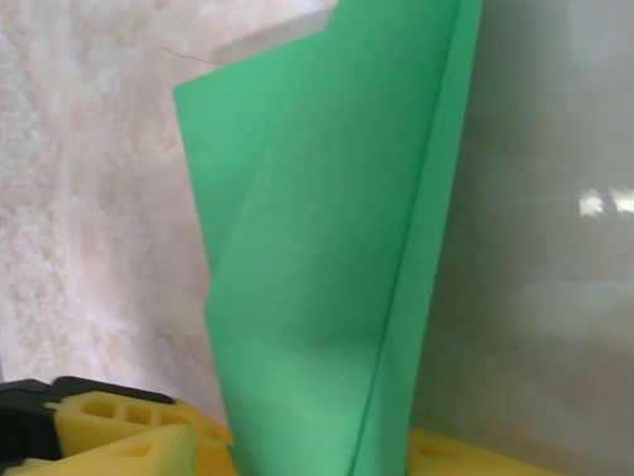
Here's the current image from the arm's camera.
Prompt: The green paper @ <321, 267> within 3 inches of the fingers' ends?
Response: Yes

